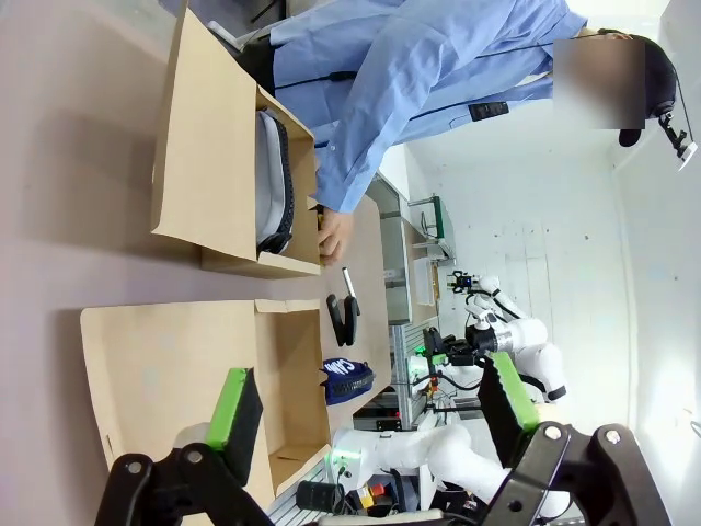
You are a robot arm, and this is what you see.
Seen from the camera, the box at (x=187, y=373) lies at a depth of 35 centimetres.
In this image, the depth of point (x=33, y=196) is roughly 26 centimetres.
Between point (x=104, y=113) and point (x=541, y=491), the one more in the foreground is point (x=541, y=491).
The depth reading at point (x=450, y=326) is 349 centimetres.
